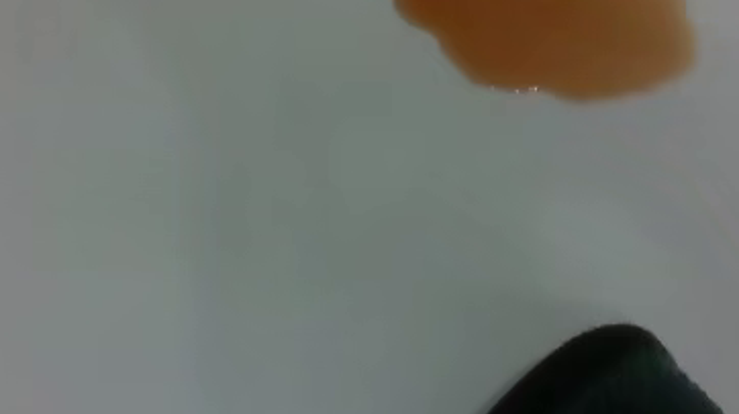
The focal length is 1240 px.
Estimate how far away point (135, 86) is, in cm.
25.6
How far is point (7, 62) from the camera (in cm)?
25.8
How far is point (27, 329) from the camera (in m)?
0.235
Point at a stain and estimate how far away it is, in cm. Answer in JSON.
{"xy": [568, 21], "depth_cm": 26.0}
